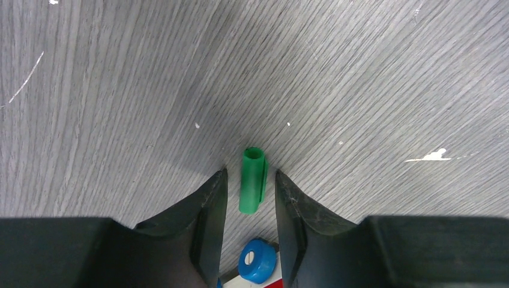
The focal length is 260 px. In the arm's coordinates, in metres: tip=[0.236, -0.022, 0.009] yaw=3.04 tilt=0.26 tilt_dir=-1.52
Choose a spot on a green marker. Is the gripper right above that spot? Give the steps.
Green marker: at (255, 164)
Where the gripper would land: (249, 176)
Gap right in the picture ≈ 0.004 m
Gap up in the picture ≈ 0.014 m
Picture right, in the arm's axes = (cos(yaw), sin(yaw)) = (cos(3.04), sin(3.04)) = (-0.995, 0.101)
Picture up, in the arm's axes = (-sin(yaw), cos(yaw)) = (-0.101, -0.995)
Move = gap right × picture right + gap up × picture up = 0.004 × (-0.995, 0.101) + 0.014 × (-0.101, -0.995) = (-0.005, -0.014) m
New position = tip + move = (0.236, -0.022) + (-0.005, -0.014) = (0.231, -0.036) m
Length of the move = √((-0.005)² + (-0.014)²) = 0.015 m
Lined up (within 0.02 m)? 0.015 < 0.02, so yes
